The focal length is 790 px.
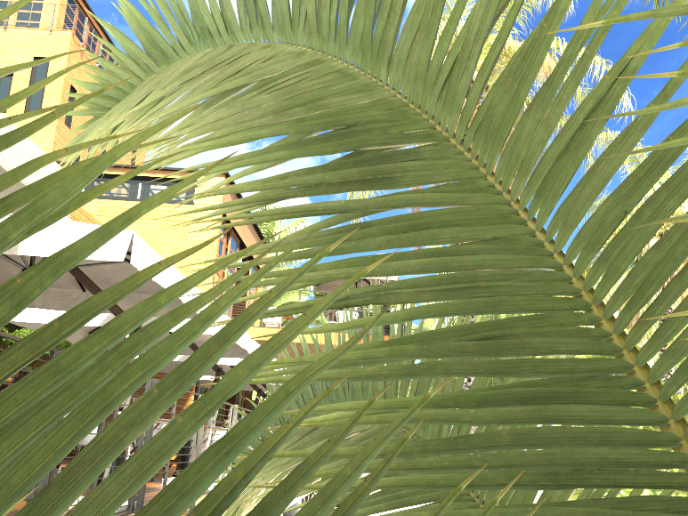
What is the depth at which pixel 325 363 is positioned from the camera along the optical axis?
468 millimetres

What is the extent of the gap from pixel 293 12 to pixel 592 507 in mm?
962

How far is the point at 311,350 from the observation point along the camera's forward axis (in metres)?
20.5

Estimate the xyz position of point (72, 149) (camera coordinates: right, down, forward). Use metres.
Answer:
(-0.20, -0.08, 0.59)

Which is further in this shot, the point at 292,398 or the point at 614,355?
the point at 614,355

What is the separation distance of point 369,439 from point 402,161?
0.74 metres

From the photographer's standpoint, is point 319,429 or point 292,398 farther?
point 319,429

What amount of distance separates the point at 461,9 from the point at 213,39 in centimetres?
71

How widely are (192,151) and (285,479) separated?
2.11 feet

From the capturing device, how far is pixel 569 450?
584 mm

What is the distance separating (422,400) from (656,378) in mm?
267

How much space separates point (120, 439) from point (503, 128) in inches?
22.6

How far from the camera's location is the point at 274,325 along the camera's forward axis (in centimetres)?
2139

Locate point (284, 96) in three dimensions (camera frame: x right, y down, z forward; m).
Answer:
(-0.08, -0.22, 1.10)

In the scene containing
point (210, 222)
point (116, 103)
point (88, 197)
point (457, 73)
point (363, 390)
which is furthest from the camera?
point (210, 222)

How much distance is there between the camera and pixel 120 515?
5.54 m

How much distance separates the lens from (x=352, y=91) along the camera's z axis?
1054mm

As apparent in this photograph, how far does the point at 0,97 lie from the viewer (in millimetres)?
29706

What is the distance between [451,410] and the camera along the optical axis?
600mm

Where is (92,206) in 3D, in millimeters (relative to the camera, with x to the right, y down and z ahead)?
(-6268, -1272, 19888)

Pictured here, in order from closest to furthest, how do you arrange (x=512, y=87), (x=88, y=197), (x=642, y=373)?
(x=88, y=197), (x=642, y=373), (x=512, y=87)

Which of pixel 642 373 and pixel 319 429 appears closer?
pixel 642 373

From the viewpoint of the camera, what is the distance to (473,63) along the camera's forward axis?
91 centimetres
